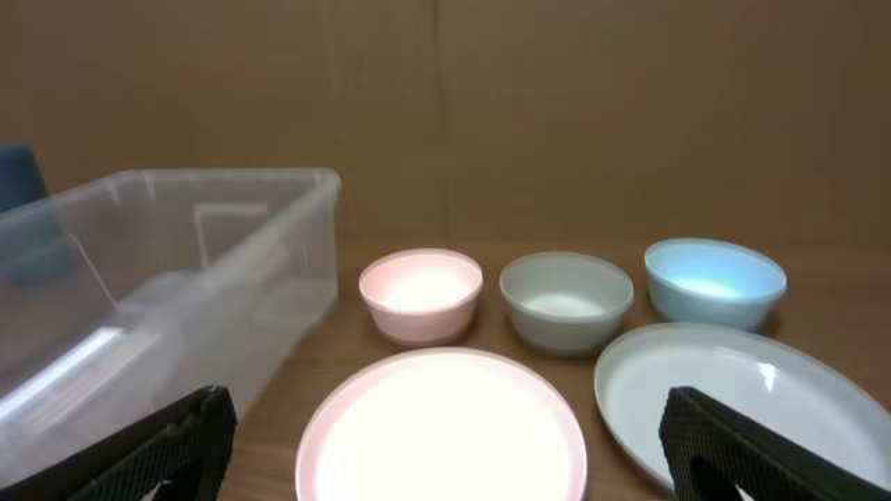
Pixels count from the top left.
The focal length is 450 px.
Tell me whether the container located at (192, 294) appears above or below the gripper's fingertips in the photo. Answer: The container located at (192, 294) appears above the gripper's fingertips in the photo.
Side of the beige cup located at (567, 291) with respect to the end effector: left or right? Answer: right
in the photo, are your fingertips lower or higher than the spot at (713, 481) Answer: The fingertips are higher in the photo.
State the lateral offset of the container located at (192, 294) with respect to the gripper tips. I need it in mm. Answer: I'd say 148 mm left.
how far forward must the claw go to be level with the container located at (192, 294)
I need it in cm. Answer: Something like 15.7 cm.
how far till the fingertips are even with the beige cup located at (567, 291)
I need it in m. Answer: The beige cup located at (567, 291): 0.342 m.
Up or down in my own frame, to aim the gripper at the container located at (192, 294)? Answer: Go down.
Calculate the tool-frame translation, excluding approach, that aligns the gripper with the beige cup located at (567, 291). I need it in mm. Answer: Go 130 mm right and 167 mm down.
